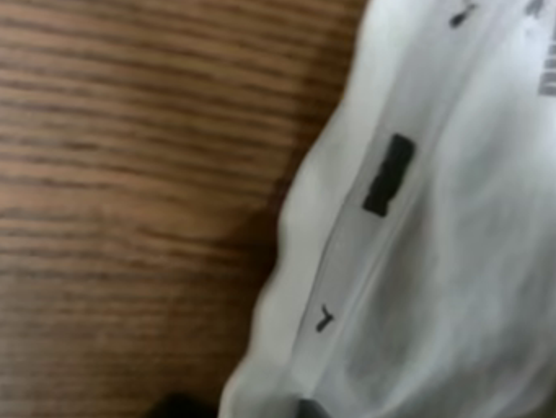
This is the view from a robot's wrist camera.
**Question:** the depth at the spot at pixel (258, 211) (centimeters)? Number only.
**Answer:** 9.4

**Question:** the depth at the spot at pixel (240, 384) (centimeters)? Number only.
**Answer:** 9.4

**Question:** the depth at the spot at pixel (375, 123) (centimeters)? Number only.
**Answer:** 9.4

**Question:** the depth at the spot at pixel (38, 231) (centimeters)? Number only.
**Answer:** 8.4

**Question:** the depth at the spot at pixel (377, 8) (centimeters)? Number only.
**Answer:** 9.2

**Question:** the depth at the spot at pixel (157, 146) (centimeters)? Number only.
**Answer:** 8.7

